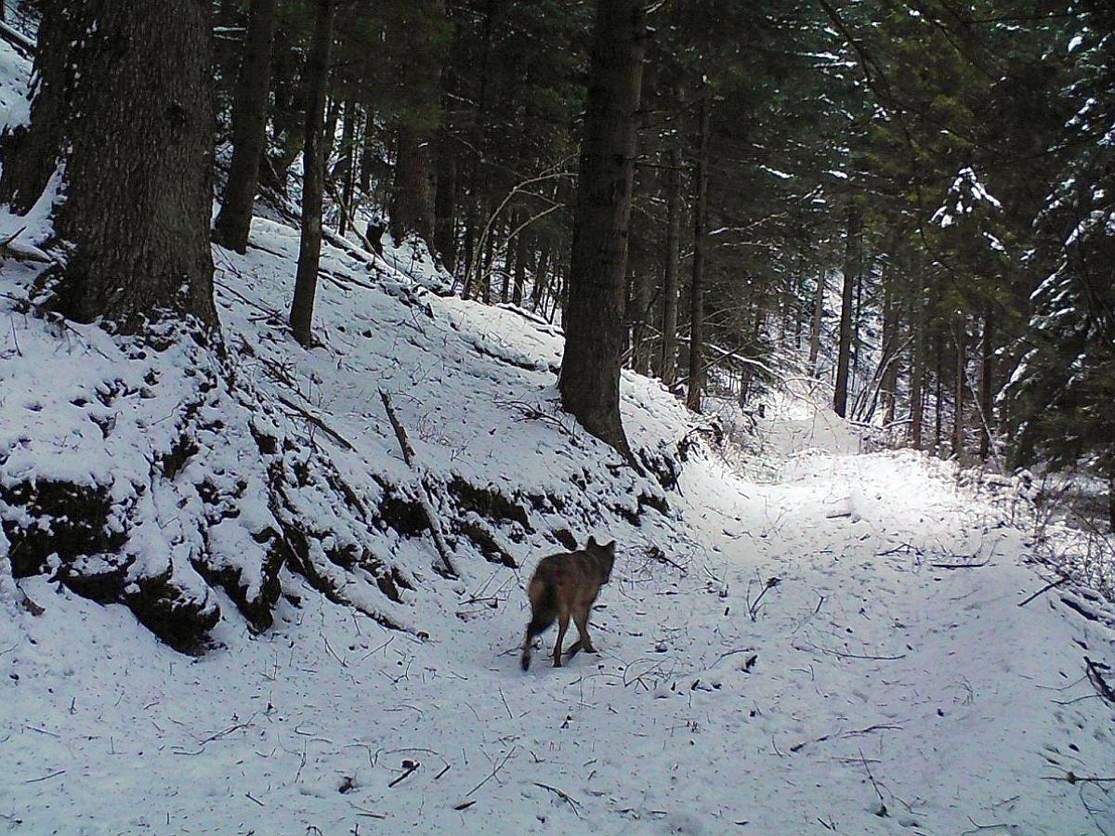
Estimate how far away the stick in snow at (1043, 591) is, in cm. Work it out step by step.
Edges: (1017, 606), (1069, 576)
Physical size ≈ 45.9 cm
Size in pixels = sqrt((1069 - 1017)^2 + (606 - 576)^2) = 60 px
Focal length ≈ 740 px
Distance = focal length * physical size / size in pixels = 740 * 45.9 / 60 = 566.1 cm
